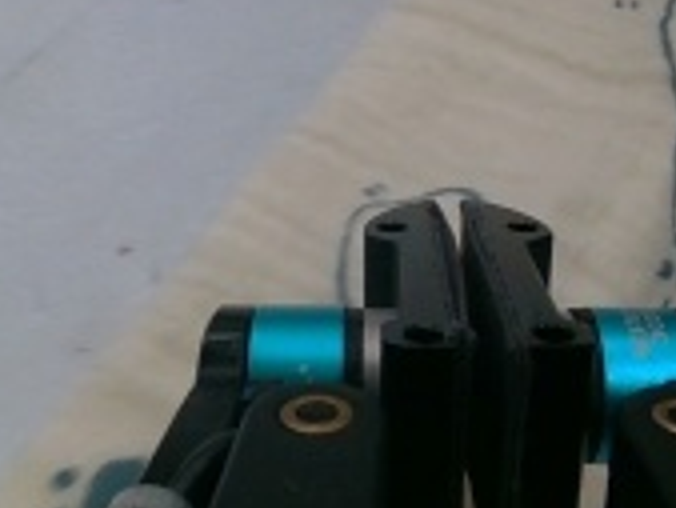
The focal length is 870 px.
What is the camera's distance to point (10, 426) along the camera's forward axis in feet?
0.468

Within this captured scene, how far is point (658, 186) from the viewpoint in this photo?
0.129 metres

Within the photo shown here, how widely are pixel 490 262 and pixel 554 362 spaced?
17 mm

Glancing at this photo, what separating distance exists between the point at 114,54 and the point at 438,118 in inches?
3.25

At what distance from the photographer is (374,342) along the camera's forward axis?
0.084 m

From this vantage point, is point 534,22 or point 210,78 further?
point 210,78

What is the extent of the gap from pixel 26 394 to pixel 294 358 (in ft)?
0.260

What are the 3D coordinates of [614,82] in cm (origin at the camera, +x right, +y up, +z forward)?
(4.3, 2.7, 13.3)

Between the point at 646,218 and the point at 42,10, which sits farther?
the point at 42,10

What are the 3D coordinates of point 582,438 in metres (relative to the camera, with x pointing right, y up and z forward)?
(0.022, -0.017, 0.078)

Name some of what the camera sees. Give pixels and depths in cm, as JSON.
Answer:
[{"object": "cloth", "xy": [518, 74], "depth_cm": 13.4}]

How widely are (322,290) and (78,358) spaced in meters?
0.053

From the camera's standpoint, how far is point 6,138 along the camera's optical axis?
0.561 feet

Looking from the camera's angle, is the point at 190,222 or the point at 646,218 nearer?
the point at 646,218

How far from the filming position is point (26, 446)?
13.0 cm

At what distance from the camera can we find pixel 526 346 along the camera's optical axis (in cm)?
7.7

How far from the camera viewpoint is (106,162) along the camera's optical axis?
0.168 meters

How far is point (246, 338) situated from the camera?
0.276 feet
